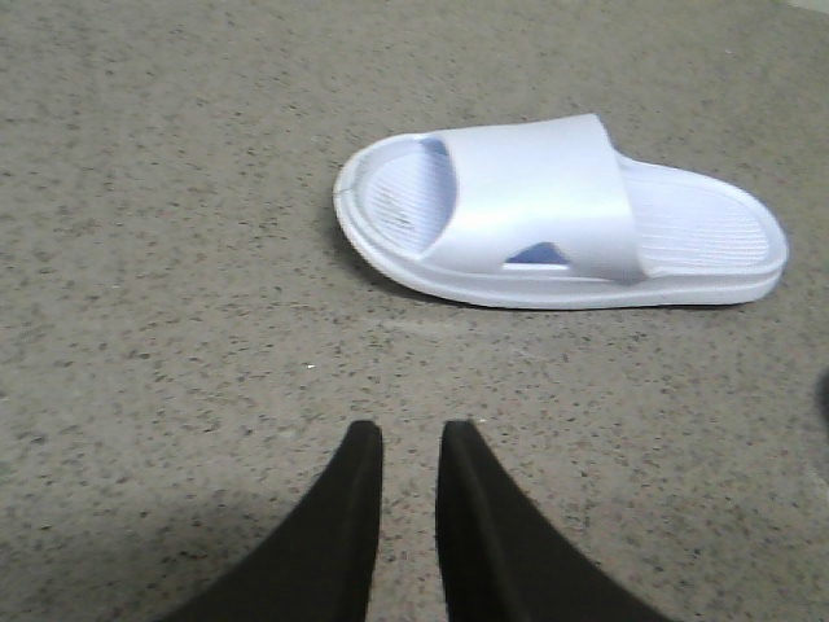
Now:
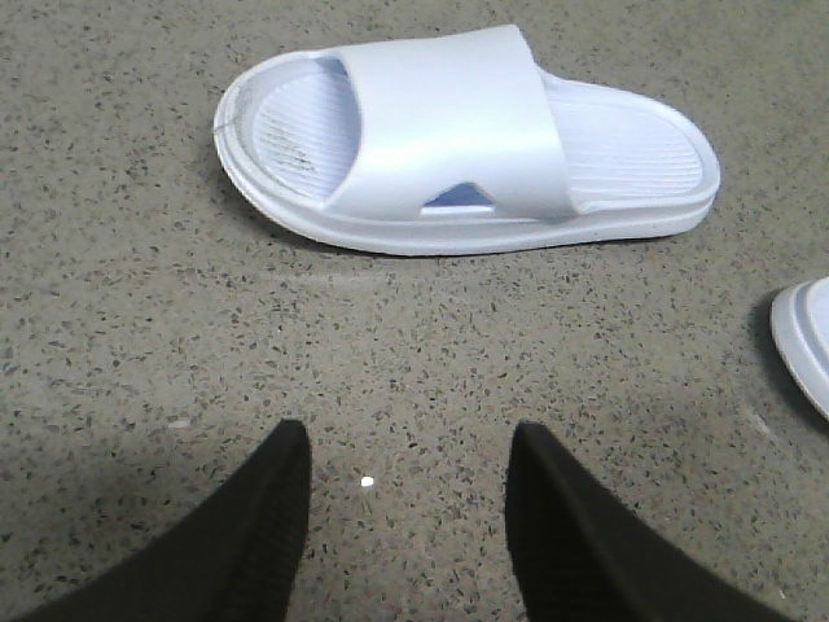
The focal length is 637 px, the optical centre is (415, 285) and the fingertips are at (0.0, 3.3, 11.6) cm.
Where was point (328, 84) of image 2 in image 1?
[428, 161]
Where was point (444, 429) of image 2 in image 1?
[515, 462]
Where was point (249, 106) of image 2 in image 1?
[365, 176]
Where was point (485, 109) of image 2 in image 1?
[564, 182]
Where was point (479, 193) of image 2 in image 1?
[556, 253]
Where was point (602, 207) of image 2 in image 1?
[671, 273]
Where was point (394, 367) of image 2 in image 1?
[471, 403]
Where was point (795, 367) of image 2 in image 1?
out of view
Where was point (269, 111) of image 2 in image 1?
[380, 180]
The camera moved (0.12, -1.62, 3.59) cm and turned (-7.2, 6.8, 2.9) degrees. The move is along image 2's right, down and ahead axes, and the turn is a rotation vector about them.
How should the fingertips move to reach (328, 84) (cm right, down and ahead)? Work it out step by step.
Same point in image 1: (428, 161)
Lens distortion: small, but the shift is too small to rely on once the turn is undone
Depth by eye: about 27.2 cm
Right of the camera = (x - centre x) * depth / focal length = (328 - 415) * 27.2 / 637 = -3.7 cm
Down from the camera = (y - centre y) * depth / focal length = (84 - 285) * 27.2 / 637 = -8.6 cm
From the fingertips = (right, down, depth) - fingertips = (-3.7, -8.6, 27.2) - (0.0, 3.3, 11.6) = (-3.7, -11.9, 15.6) cm
Between the fingers? no
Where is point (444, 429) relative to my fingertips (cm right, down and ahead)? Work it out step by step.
Same point in image 1: (515, 462)
Lens distortion: small
With the camera's turn undone = (515, 462) rotated by (7.2, -6.8, -2.9) degrees = (443, 373)
Parallax in y = 373 - 429 = -56 px
Pixels from centre = 373 - 285 = 88 px
Depth = (focal length * move down - pixels from centre * move ahead) / parallax = (637 * (-1.62) - 88 * 3.59) / (-56) = (-1031.94 - 315.92) / (-56) = -1347.86 / (-56) = 24.1 cm
Right of the camera = (x - centre x) * depth / focal length = (444 - 415) * 24.1 / 637 = 1.1 cm
Down from the camera = (y - centre y) * depth / focal length = (429 - 285) * 24.1 / 637 = 5.4 cm
From the fingertips = (right, down, depth) - fingertips = (1.1, 5.4, 24.1) - (0.0, 3.3, 11.6) = (1.1, 2.1, 12.5) cm
Between the fingers? no
